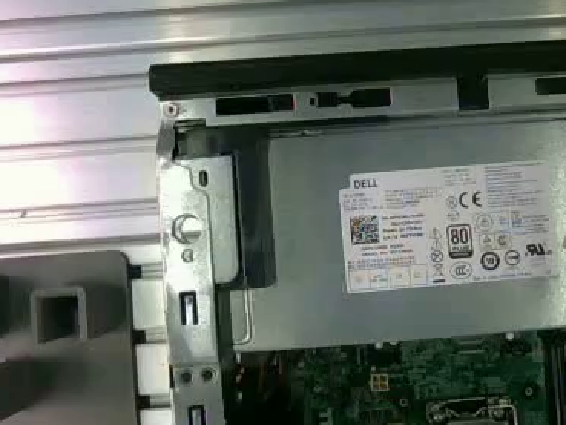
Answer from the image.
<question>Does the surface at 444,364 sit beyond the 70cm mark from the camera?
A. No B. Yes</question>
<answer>A.</answer>
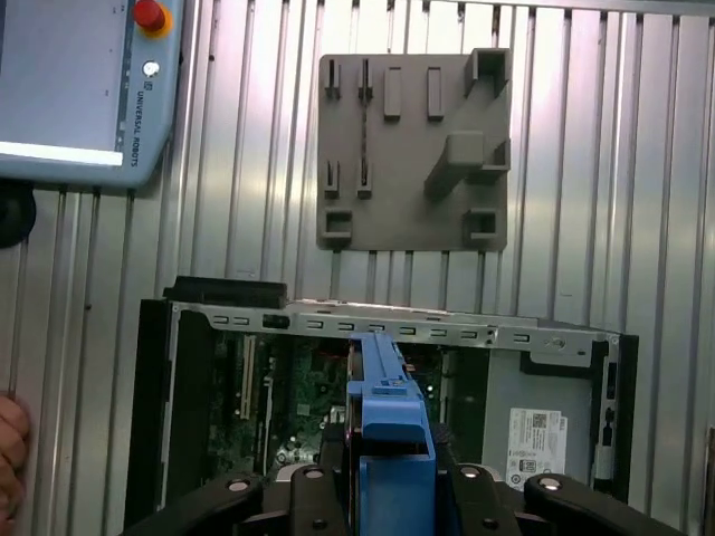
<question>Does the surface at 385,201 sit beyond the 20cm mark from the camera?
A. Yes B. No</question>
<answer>A.</answer>
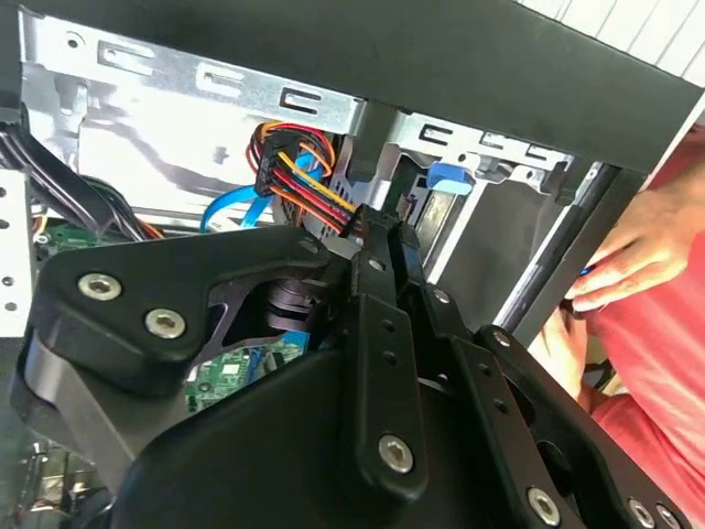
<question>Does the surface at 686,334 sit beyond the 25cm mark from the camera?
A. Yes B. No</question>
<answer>A.</answer>
